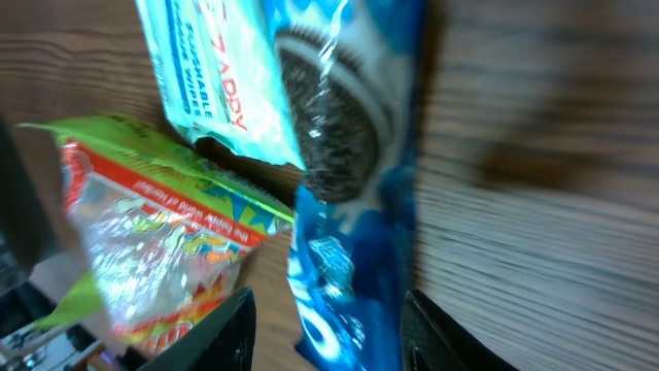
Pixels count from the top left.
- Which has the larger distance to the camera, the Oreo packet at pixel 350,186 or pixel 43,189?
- pixel 43,189
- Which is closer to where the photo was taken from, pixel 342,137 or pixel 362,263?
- pixel 342,137
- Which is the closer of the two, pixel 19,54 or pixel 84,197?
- pixel 84,197
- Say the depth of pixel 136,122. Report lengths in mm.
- 165 mm
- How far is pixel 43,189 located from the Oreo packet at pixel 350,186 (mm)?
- 415 mm
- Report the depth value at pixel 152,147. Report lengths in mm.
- 153 mm
